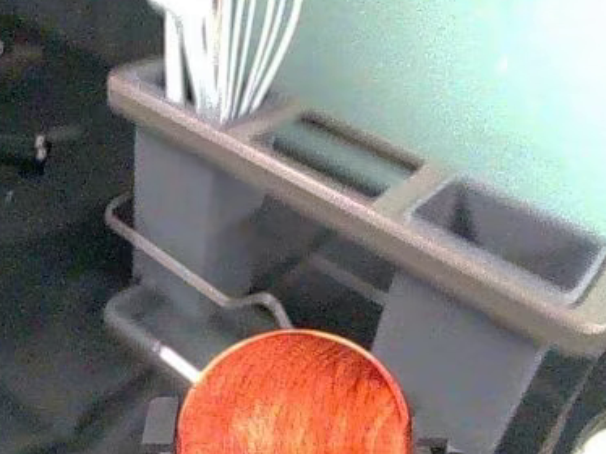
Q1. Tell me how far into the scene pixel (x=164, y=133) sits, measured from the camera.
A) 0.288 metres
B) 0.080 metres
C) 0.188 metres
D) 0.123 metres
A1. A

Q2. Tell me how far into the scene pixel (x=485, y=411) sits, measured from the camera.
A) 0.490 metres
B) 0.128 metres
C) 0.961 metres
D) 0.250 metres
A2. D

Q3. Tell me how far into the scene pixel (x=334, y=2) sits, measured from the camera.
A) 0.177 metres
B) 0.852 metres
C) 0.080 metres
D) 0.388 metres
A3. B

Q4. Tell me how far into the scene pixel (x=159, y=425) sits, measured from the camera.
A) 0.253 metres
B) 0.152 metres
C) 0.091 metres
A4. B

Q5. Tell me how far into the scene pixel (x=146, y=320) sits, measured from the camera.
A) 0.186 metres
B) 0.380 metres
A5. B

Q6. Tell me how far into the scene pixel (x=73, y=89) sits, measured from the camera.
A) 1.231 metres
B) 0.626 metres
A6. B

